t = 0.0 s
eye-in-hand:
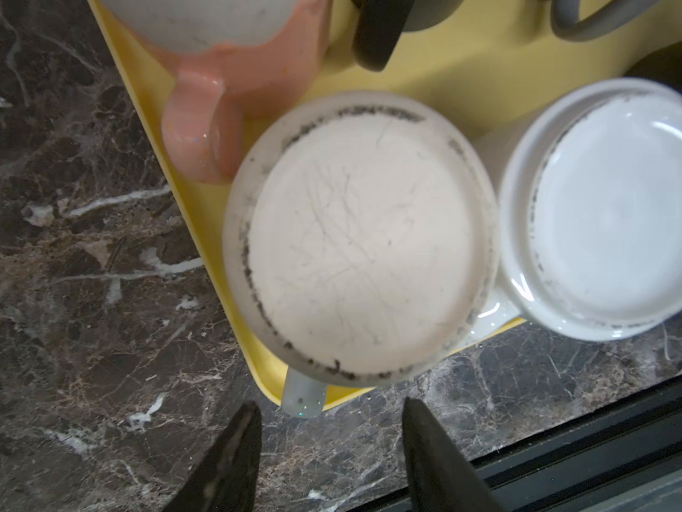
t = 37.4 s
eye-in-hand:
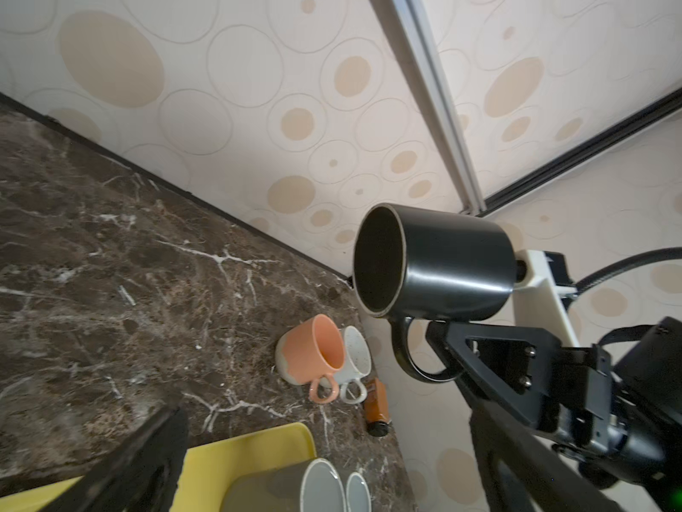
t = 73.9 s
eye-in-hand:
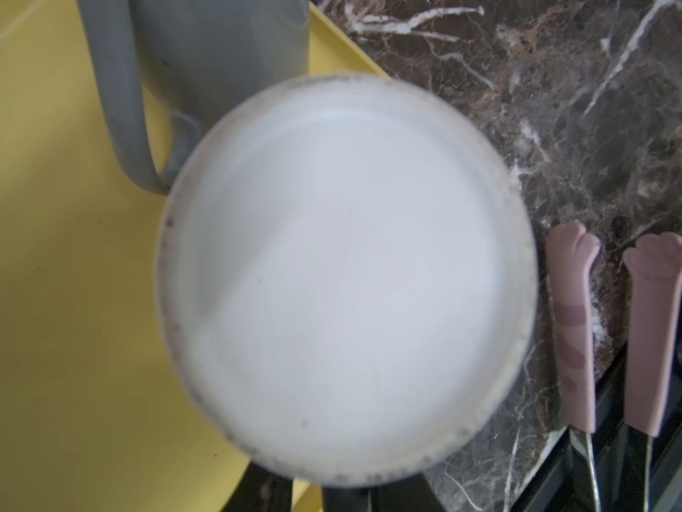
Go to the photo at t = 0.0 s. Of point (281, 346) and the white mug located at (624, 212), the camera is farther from the white mug located at (624, 212).
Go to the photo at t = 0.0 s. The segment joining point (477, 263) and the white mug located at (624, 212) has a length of 61 millimetres.
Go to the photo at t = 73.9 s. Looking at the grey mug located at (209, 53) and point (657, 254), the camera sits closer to the grey mug located at (209, 53).
